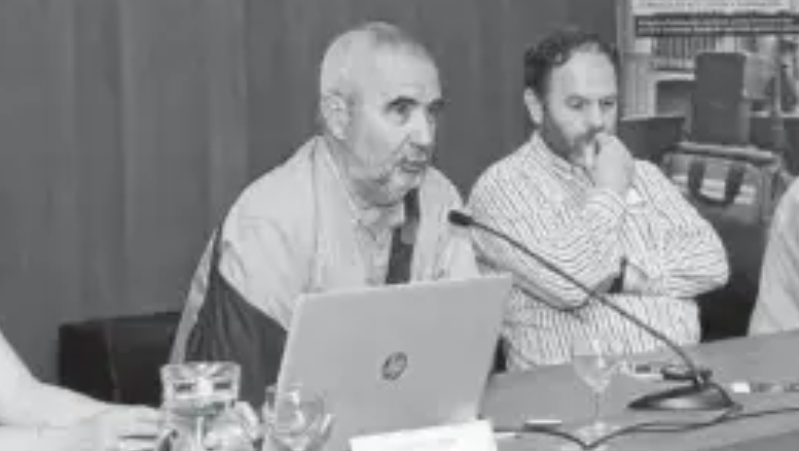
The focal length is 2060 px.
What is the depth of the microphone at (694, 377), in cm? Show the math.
Edges: (465, 211), (684, 410)
Real size across the line of sight ~ 40.3 cm
Size in the image = sqrt((684 - 465)**2 + (410 - 211)**2) = 296 px
Distance = focal length * real size / size in the image = 2060 * 40.3 / 296 = 280.5 cm
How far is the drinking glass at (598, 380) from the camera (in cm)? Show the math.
Edges: (586, 337), (597, 446)
Real size across the line of sight ~ 13.8 cm
Size in the image = sqrt((597 - 586)**2 + (446 - 337)**2) = 110 px
Distance = focal length * real size / size in the image = 2060 * 13.8 / 110 = 258.4 cm
